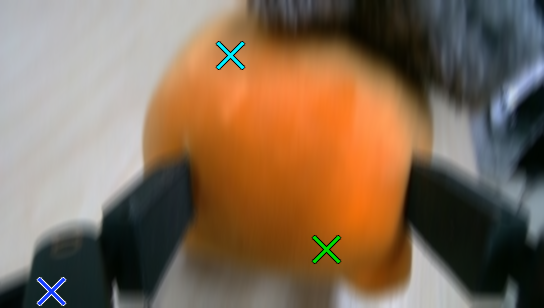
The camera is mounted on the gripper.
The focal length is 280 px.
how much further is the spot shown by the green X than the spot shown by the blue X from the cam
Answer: Just about 4 cm.
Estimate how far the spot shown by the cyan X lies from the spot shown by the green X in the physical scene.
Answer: It's about 6 cm.
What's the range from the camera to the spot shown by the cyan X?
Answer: The camera is 8 cm from the spot shown by the cyan X.
